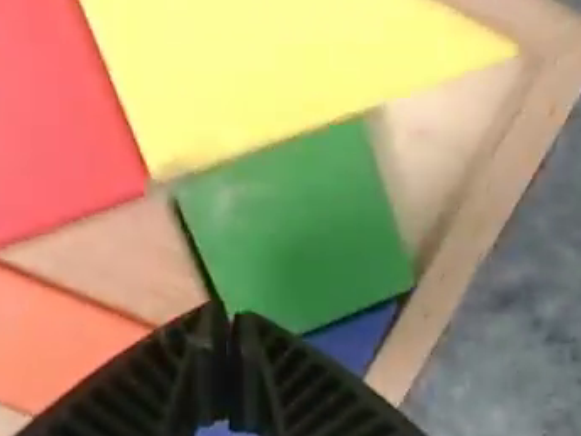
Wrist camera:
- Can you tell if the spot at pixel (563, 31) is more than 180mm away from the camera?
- no
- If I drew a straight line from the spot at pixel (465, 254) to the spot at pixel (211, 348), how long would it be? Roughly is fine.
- Around 6cm.
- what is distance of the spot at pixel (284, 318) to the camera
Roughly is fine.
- It's roughly 14cm from the lens.
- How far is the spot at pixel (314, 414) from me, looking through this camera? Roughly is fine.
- 10cm, roughly.
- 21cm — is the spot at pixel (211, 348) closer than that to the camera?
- yes
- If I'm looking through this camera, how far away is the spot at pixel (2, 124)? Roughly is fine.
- Somewhere near 13cm.
